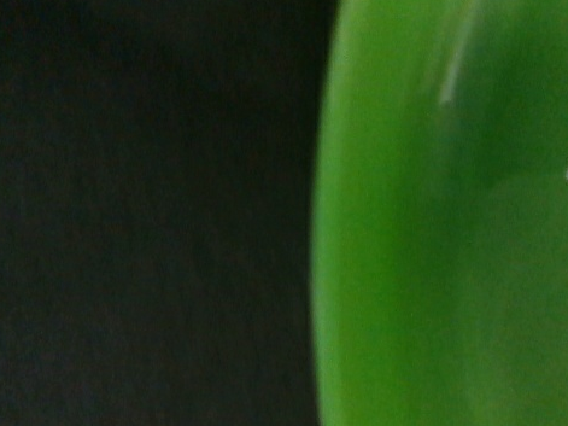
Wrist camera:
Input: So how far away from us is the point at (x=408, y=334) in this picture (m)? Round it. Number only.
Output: 0.08
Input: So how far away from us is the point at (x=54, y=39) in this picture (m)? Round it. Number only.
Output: 0.09
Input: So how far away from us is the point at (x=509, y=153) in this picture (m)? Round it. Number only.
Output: 0.08
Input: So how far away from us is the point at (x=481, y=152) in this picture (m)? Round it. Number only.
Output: 0.08
